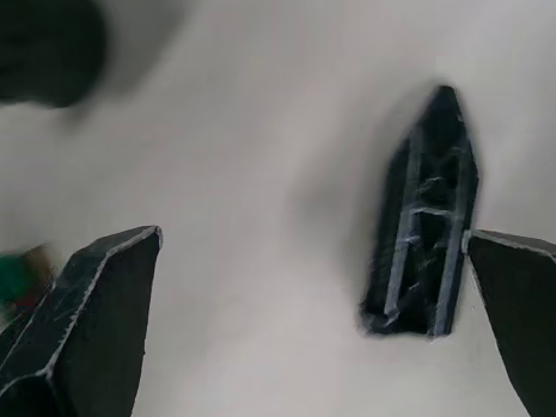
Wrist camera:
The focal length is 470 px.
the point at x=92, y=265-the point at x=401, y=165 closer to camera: point at x=92, y=265
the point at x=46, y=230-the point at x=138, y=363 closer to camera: point at x=138, y=363
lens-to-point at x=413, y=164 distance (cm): 13.3
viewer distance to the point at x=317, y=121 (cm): 15.0
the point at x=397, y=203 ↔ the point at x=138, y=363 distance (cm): 8.2
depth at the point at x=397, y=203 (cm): 13.6
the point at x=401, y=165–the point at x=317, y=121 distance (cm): 3.1
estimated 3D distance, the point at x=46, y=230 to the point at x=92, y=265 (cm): 11.9
